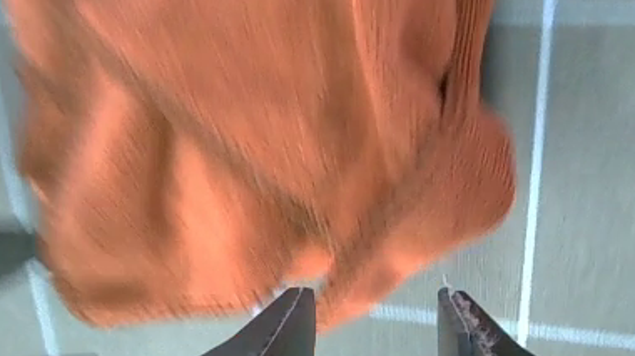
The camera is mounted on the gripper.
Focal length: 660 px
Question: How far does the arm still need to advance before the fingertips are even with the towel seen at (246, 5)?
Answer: around 0.061 m

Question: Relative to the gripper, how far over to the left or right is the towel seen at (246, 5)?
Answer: left 0.031 m

